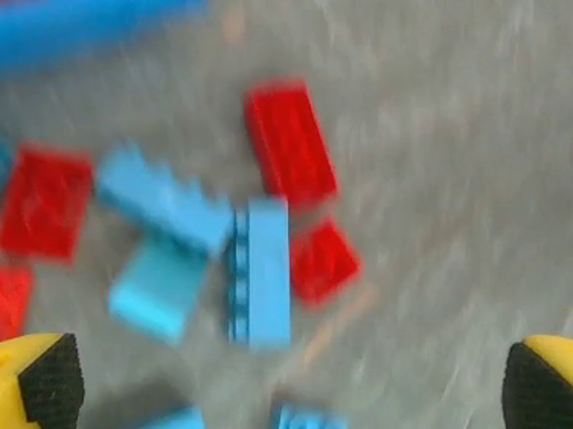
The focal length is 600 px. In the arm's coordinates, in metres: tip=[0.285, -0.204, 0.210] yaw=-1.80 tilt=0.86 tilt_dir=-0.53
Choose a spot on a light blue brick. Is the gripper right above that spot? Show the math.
Light blue brick: pixel (156, 292)
Spot straight below the gripper: (158, 363)
Gap right in the image ≈ -0.007 m
Gap up in the image ≈ 0.027 m
Image right, in the arm's axes = (cos(yaw), sin(yaw)) = (cos(-1.80), sin(-1.80)) = (-0.227, -0.974)
Image up, in the arm's axes = (-sin(yaw), cos(yaw)) = (0.974, -0.227)
Move = gap right × image right + gap up × image up = -0.007 × (-0.227, -0.974) + 0.027 × (0.974, -0.227) = (0.028, 0.001) m
New position = tip + move = (0.285, -0.204) + (0.028, 0.001) = (0.313, -0.203) m
Length of the move = √(0.028² + 0.001²) = 0.028 m
Lined up (within 0.02 m)? 0.028 ≥ 0.02, so no
